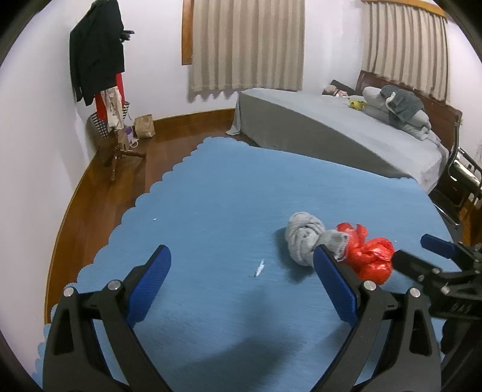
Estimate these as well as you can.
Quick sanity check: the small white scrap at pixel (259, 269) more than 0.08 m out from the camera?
Yes.

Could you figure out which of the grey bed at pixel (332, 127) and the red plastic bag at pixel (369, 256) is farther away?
The grey bed.

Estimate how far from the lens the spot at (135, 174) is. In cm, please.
130.9 cm.

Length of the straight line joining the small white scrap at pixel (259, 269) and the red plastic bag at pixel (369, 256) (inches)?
4.6 in.

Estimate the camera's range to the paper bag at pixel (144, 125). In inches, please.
69.4 in.

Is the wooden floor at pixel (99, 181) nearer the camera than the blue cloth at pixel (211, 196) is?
No.

